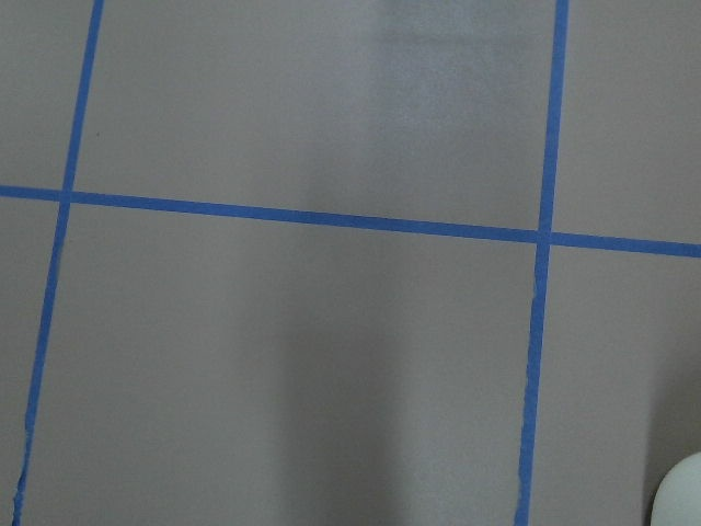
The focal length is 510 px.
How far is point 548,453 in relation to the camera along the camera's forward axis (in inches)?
15.02

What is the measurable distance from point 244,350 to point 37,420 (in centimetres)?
19.0

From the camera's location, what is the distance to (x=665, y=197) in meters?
0.387

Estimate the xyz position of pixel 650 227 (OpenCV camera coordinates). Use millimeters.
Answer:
(228, -26, 386)

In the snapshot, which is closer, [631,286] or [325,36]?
[631,286]

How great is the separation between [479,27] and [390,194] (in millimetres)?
155

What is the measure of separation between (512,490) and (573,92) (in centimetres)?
31.2

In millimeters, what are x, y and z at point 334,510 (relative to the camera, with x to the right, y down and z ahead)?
(-14, 194, 396)

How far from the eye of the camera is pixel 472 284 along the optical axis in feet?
1.305

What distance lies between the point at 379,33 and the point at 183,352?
311 millimetres

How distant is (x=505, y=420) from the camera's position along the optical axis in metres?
0.387

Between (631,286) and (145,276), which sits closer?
(631,286)

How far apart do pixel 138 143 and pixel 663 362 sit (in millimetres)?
458

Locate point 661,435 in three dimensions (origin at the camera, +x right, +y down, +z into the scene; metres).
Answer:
(0.229, 0.129, 0.374)

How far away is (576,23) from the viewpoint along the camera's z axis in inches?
15.95

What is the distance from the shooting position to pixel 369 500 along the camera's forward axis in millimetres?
393

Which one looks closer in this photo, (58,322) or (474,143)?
(474,143)

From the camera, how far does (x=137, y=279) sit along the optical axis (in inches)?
16.88

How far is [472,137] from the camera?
0.407 m

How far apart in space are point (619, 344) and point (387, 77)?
27.8 centimetres

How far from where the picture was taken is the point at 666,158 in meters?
0.389
